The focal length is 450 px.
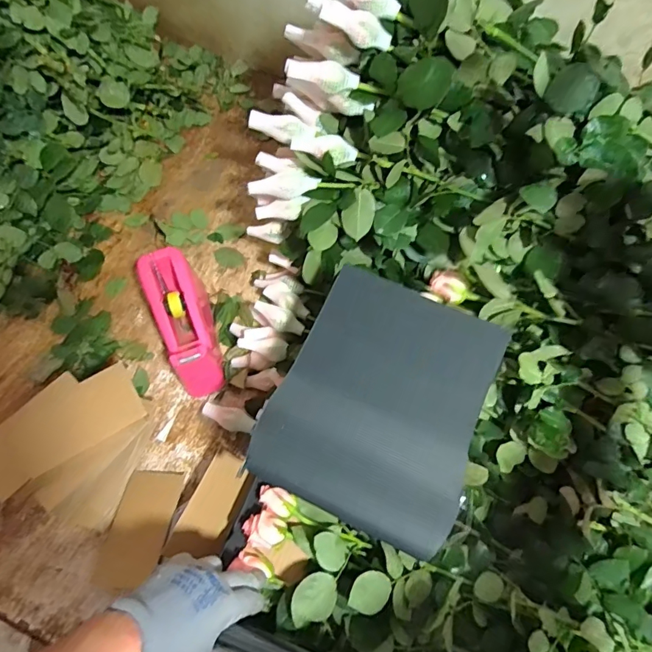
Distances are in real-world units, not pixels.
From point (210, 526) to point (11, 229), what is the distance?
562mm

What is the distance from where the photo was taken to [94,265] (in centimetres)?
74.1

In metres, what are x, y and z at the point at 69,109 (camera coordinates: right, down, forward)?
(-0.430, -0.363, 0.754)

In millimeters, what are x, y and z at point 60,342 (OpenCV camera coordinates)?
(-409, 26, 692)

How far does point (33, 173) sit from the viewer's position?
0.725m

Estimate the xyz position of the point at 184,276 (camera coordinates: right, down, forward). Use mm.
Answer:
(-207, -72, 654)

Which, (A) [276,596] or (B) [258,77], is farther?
(B) [258,77]

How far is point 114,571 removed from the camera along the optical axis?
0.569 m

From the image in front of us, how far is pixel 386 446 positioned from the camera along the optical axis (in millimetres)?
469

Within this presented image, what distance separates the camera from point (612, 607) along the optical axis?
20.39 inches

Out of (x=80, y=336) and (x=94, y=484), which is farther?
(x=80, y=336)

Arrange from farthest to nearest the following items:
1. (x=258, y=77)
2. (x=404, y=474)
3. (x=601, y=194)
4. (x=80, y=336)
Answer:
(x=258, y=77) → (x=80, y=336) → (x=601, y=194) → (x=404, y=474)

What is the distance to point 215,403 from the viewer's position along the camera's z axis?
66.8 cm

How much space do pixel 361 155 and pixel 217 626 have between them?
0.525 metres

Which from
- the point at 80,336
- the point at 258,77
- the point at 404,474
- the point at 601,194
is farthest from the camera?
the point at 258,77

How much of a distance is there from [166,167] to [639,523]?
2.992ft

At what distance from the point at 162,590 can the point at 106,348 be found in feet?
1.320

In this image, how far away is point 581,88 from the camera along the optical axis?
476mm

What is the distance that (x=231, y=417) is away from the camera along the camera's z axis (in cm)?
63.0

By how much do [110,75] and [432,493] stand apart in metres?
0.823

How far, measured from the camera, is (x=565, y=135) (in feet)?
1.715

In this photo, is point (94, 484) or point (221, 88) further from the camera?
point (221, 88)

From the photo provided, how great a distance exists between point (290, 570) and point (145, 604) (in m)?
0.200
